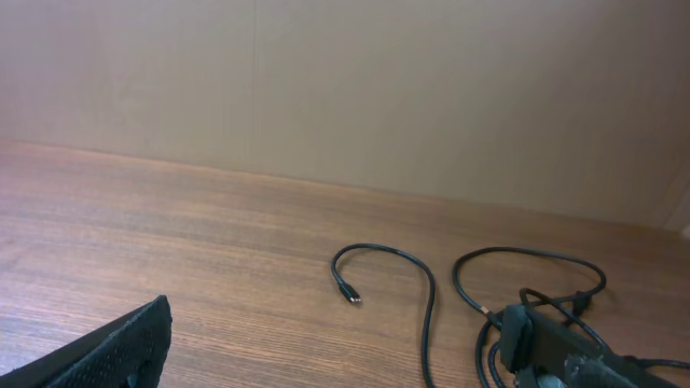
Q: If the hand keeps moving straight where it points, how far until the fingertips are level with the small plug at [348, 291]? Measure in cm.
A: 22.7
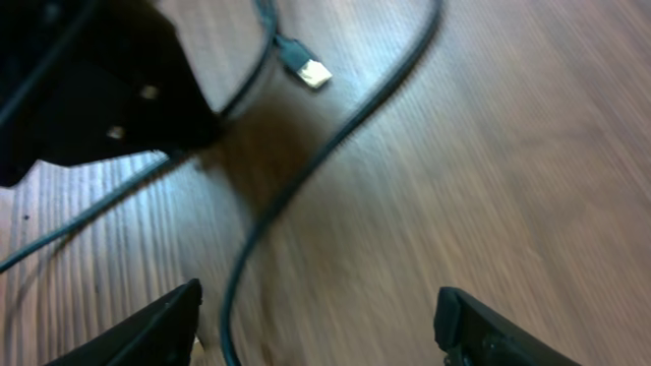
Q: If the hand keeps moving straight where it points, how far until the fingertips are level with the black USB plug at [301, 64]? Measure in cm.
A: 12.5
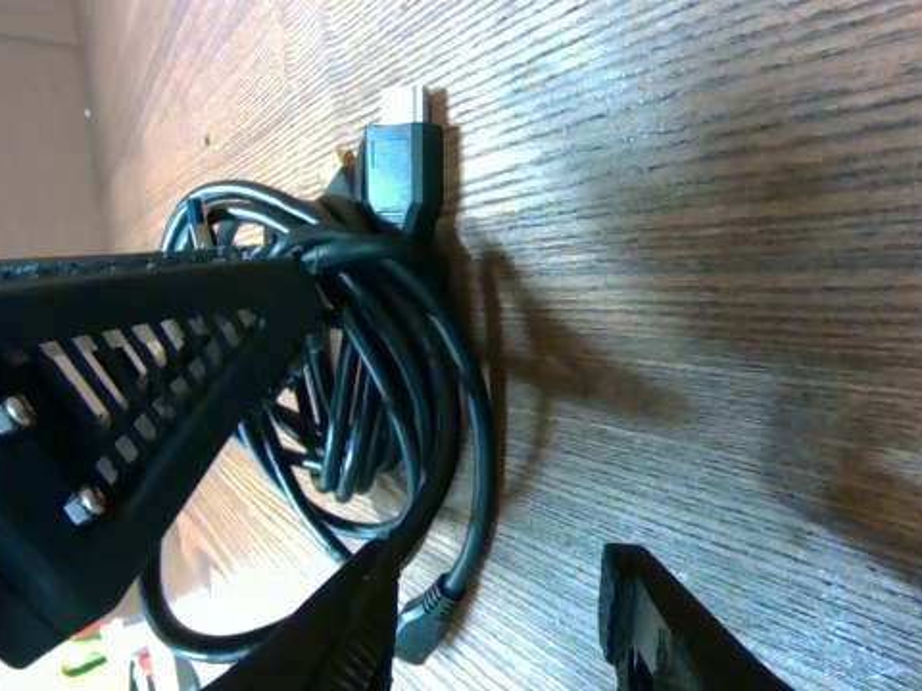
Q: If the hand keeps moving straight where it points, how far until the fingertips are level with the plug at [402, 146]? Measure in cm.
A: 9.3
